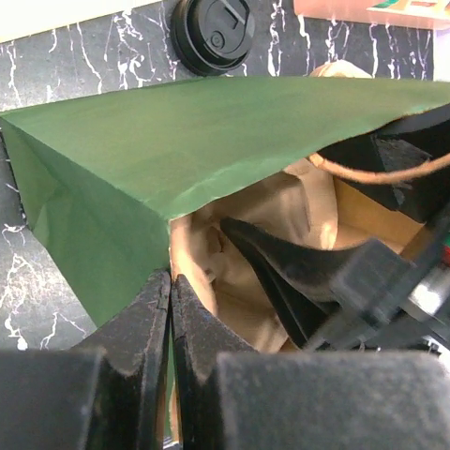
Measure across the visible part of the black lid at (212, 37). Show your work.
Real span ~ 8.5 cm
Edge pixels: (171, 37), (251, 37)
Span in pixels = 251 - 171 = 80 px
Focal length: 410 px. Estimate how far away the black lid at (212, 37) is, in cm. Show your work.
Depth = focal length * real span / span in pixels = 410 * 8.5 / 80 = 43.6 cm
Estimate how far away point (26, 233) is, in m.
0.379
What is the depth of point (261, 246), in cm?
18.4
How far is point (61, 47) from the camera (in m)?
0.375
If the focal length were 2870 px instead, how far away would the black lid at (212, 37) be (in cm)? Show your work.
Depth = focal length * real span / span in pixels = 2870 * 8.5 / 80 = 304.9 cm
